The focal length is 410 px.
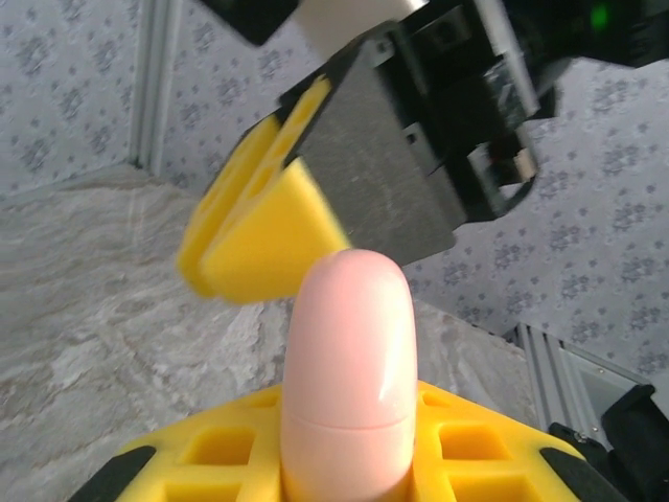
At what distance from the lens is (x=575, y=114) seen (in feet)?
1.77

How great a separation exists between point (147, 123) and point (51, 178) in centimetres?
18.9

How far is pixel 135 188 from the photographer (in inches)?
24.92

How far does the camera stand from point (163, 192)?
25.54 inches

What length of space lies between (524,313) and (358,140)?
661 mm

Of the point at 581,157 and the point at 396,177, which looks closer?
the point at 396,177

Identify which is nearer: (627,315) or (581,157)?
(581,157)

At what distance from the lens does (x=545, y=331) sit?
0.68 m

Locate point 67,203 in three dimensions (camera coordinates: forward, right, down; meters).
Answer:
(0.545, -0.355, -0.064)

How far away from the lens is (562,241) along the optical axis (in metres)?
0.61

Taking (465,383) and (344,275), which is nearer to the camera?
(344,275)

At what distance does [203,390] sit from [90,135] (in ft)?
1.55

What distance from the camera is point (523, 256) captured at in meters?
0.64

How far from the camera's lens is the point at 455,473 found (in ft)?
0.18

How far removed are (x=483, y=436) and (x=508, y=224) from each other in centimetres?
61.4

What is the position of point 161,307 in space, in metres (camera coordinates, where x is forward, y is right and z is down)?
(0.449, -0.188, 0.062)

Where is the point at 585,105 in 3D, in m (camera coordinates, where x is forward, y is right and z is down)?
(0.534, 0.333, -0.192)

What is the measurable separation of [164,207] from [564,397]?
0.64m

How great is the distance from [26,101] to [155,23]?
236mm

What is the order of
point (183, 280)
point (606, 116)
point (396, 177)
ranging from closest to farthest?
point (396, 177) → point (183, 280) → point (606, 116)

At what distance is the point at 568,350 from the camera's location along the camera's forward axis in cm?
66.8

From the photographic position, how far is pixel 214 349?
1.400 ft

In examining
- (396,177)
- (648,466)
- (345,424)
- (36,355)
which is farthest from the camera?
(36,355)
